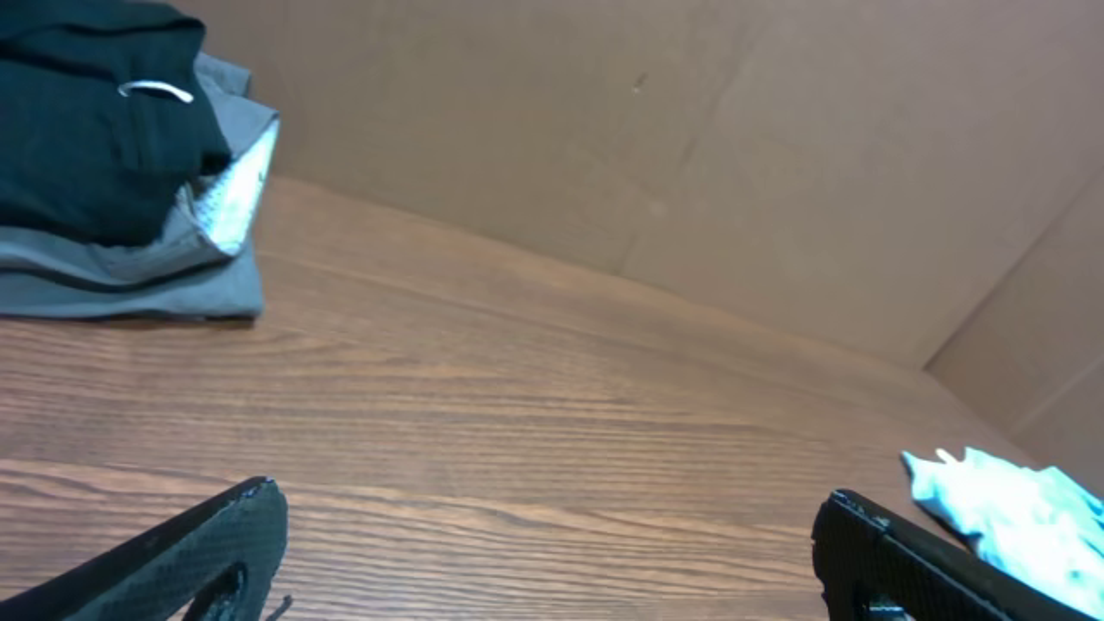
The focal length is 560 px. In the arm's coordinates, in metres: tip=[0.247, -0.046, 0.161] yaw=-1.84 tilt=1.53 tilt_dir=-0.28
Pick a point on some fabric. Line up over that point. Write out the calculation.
Fabric: at (106, 144)
Going straight down, the gripper lands: below the picture
Error right in the picture ~ -0.214 m
Error up in the picture ~ 0.221 m
Picture right, in the arm's axes = (cos(yaw), sin(yaw)) = (cos(-1.84), sin(-1.84)) = (-0.266, -0.964)
Picture up, in the arm's axes = (-sin(yaw), cos(yaw)) = (0.964, -0.266)
Move = error right * picture right + error up * picture up = -0.214 * (-0.266, -0.964) + 0.221 * (0.964, -0.266) = (0.270, 0.148) m
Target = tip + move = (0.247, -0.046) + (0.270, 0.148) = (0.517, 0.102) m
Distance to move = sqrt(0.270**2 + 0.148**2) = 0.308 m
Already lined up (within 0.02 m)? 0.308 >= 0.02, so no
